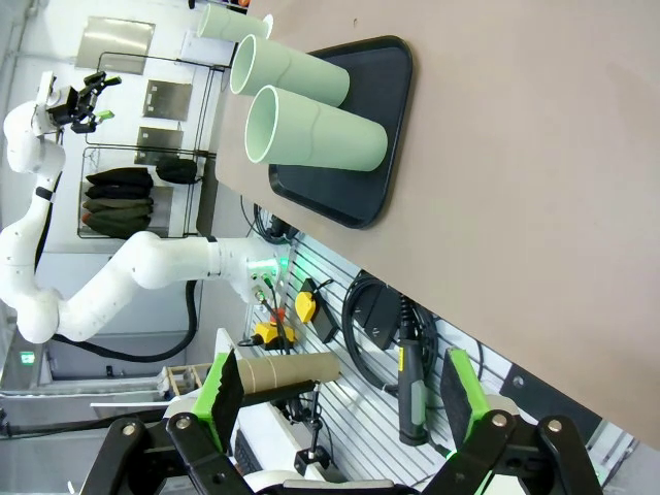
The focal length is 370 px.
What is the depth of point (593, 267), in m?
0.251
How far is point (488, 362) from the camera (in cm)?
48.6
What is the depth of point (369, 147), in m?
0.438
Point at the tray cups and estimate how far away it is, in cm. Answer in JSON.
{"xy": [310, 128], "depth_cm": 37.9}
